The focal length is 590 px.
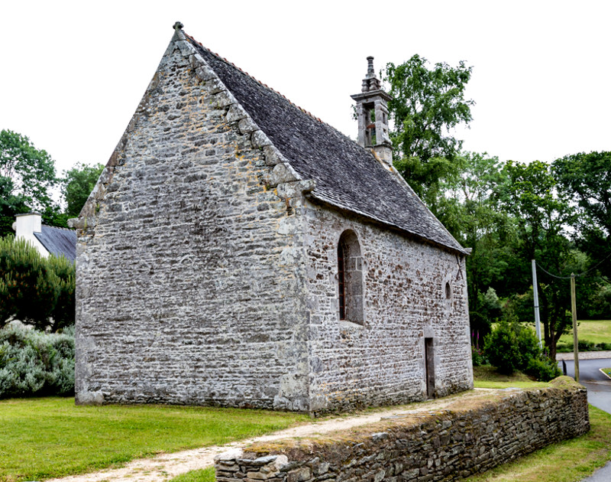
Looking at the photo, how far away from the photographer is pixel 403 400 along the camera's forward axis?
15.6 meters

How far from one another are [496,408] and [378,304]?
4.62 meters

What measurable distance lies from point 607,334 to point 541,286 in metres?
23.9

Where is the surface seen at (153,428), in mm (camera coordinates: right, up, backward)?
(-2741, -3360, -10656)

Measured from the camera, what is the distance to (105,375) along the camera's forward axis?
14.0 meters

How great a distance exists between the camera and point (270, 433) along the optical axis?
33.2 feet

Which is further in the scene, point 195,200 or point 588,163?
point 588,163

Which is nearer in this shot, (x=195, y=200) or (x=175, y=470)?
(x=175, y=470)

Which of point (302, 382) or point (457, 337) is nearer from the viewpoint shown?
point (302, 382)

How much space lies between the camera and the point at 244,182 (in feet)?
42.6

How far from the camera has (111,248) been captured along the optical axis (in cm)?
1438

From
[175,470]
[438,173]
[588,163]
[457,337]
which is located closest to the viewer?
[175,470]

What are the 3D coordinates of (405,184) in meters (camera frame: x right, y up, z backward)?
(3.93, 2.20, -23.19)

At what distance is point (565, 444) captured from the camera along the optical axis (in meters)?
13.5

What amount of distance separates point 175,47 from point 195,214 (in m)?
4.23

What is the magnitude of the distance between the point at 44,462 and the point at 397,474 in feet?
15.7

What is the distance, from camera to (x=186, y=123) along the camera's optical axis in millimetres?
13867

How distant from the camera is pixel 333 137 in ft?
64.4

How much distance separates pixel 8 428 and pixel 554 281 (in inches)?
1368

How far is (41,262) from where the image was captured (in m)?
19.2

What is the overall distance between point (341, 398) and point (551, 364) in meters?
19.5

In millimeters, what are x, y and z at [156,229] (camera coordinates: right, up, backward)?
(-3476, 259, -13859)

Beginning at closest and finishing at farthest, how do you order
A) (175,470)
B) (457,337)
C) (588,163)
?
(175,470), (457,337), (588,163)
